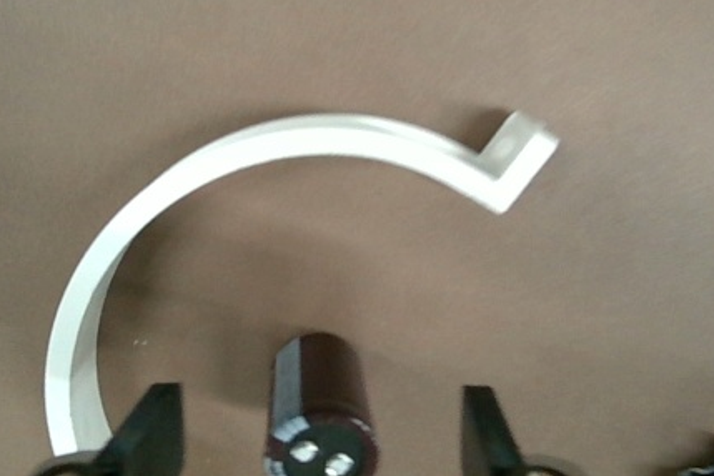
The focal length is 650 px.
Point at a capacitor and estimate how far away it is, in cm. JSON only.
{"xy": [318, 386], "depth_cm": 17.5}
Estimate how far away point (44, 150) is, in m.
0.186
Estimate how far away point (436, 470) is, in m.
0.222
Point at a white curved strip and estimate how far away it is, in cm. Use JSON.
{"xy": [307, 138], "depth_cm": 17.1}
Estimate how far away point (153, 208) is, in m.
0.170
